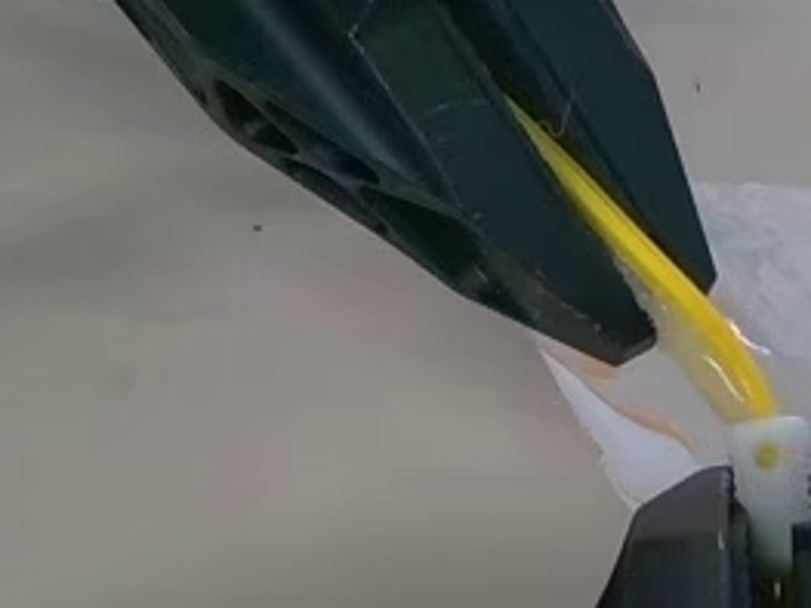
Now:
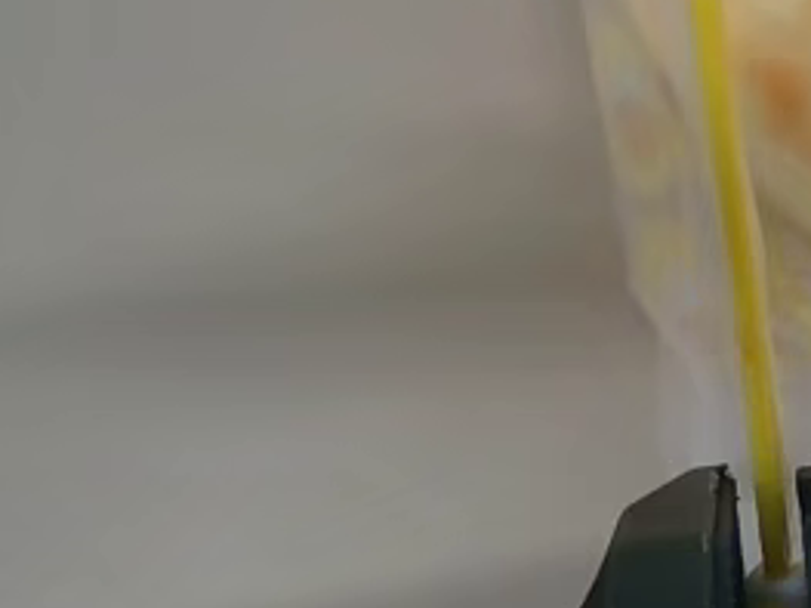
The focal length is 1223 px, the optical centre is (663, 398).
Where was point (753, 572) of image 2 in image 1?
on the gripper
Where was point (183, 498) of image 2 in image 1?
out of view
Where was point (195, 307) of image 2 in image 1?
out of view
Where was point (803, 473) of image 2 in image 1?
on the gripper
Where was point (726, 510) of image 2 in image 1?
on the gripper
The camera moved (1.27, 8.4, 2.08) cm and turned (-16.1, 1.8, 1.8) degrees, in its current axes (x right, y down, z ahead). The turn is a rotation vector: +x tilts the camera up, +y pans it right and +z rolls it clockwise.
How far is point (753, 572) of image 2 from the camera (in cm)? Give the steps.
Same point in image 1: it moves with the camera, so can't triangulate
Depth ≈ 9.2 cm
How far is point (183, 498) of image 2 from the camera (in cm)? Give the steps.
Same point in image 1: out of view, so can't triangulate
Depth ≈ 14.1 cm
